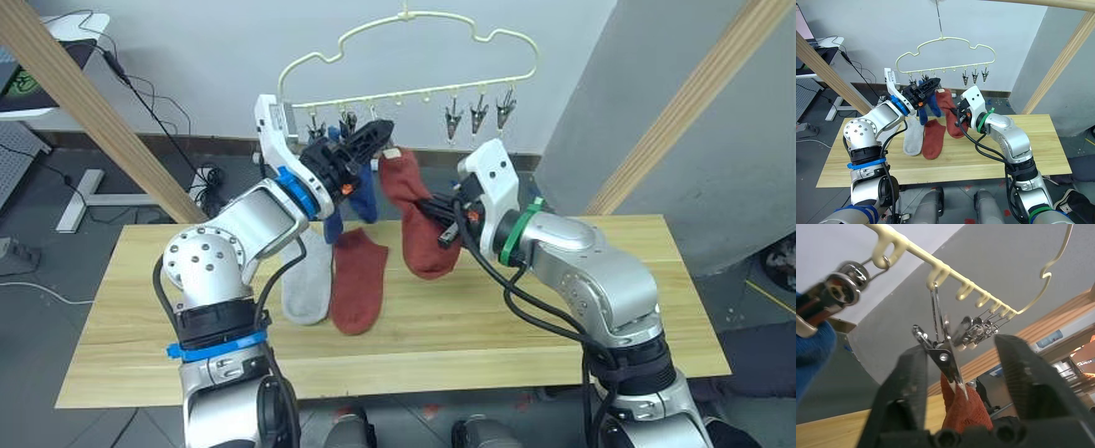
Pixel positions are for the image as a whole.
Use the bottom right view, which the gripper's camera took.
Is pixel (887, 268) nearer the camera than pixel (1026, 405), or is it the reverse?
pixel (1026, 405)
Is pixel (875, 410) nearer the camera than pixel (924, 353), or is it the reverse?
pixel (875, 410)
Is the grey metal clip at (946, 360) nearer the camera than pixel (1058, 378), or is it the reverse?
pixel (1058, 378)
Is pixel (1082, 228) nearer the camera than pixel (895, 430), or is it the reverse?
pixel (895, 430)
